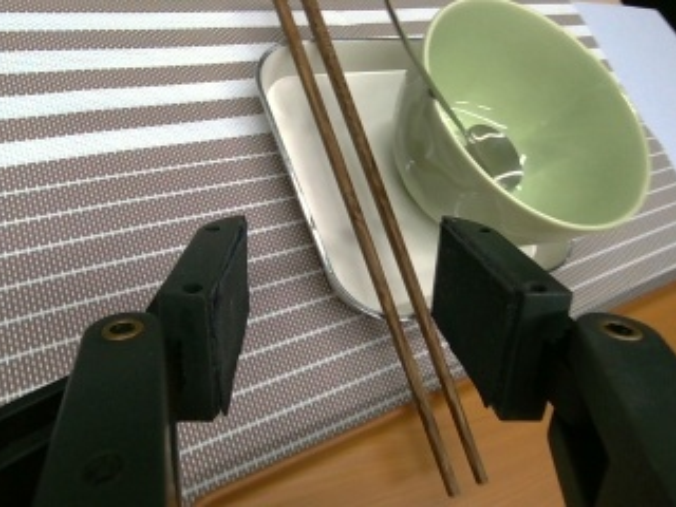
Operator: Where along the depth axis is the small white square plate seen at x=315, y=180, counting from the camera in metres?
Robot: 0.223 m
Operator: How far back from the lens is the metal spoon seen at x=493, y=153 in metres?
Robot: 0.250 m
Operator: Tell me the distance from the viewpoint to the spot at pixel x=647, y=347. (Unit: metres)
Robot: 0.072 m
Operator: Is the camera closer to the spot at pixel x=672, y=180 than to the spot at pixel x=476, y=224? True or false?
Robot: False
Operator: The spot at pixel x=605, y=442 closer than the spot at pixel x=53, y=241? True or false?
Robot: True
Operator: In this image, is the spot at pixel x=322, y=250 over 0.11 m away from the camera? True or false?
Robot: True
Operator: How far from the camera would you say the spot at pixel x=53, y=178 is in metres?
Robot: 0.177 m
